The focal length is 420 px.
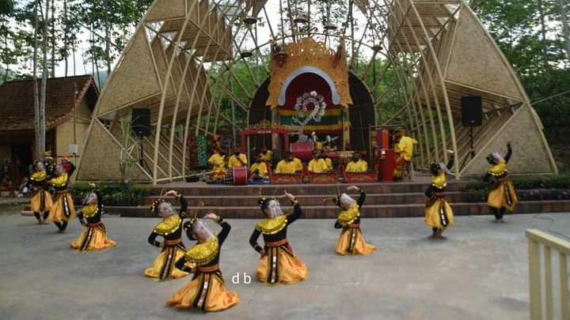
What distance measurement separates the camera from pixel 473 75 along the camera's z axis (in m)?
11.7

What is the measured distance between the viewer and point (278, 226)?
4742 mm

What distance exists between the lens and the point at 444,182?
271 inches

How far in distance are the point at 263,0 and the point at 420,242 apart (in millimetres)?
13996

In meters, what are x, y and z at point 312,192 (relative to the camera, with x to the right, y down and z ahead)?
(0.68, 0.81, 10.46)

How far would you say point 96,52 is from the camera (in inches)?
883

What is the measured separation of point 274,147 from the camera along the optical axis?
1603cm

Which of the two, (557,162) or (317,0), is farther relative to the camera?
(317,0)

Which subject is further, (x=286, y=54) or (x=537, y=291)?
(x=286, y=54)

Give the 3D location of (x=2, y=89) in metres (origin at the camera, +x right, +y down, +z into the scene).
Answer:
(-13.26, -3.31, 19.66)

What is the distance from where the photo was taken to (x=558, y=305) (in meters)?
3.65

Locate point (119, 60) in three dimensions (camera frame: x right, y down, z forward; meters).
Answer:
(-4.95, -2.99, 12.55)

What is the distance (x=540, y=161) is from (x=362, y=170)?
187 inches

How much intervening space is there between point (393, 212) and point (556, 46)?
14078 millimetres

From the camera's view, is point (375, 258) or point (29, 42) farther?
point (29, 42)

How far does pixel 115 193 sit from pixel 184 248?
630 cm

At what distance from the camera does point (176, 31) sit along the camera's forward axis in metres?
13.5

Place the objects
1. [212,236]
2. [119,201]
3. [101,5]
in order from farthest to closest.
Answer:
[101,5], [119,201], [212,236]

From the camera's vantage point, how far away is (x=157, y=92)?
486 inches

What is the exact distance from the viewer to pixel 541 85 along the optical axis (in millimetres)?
17250

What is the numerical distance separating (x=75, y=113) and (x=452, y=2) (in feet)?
51.6

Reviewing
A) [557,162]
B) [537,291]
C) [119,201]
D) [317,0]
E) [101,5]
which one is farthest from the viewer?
[317,0]

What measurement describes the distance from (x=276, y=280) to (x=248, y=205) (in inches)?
222
